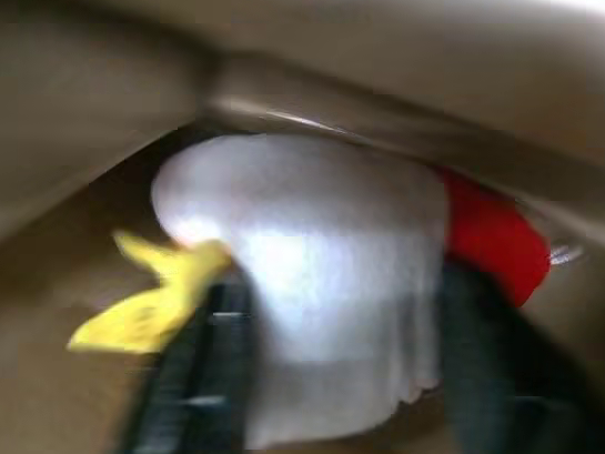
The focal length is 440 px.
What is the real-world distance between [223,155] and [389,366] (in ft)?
0.197

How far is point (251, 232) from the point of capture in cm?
9.4

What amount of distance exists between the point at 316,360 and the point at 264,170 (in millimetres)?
43

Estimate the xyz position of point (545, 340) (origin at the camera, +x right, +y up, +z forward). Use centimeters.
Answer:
(4.2, -1.9, 7.5)

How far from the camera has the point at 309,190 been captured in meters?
0.094

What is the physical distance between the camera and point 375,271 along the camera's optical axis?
0.298 feet

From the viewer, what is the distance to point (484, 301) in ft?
0.268

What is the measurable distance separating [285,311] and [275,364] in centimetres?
1.2

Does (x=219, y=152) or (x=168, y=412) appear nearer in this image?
(x=168, y=412)

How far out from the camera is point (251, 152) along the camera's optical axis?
0.102 meters

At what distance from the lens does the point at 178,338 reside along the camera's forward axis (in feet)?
0.259

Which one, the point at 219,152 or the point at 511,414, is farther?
the point at 219,152

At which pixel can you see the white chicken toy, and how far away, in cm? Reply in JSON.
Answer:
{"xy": [314, 251], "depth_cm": 9.0}

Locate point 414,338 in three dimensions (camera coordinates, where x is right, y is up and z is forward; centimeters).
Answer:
(2.4, -2.4, 9.4)

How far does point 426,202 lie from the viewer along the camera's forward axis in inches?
3.88

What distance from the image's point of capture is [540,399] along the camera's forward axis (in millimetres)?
67

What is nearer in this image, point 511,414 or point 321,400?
point 511,414

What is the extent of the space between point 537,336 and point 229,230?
0.206 feet
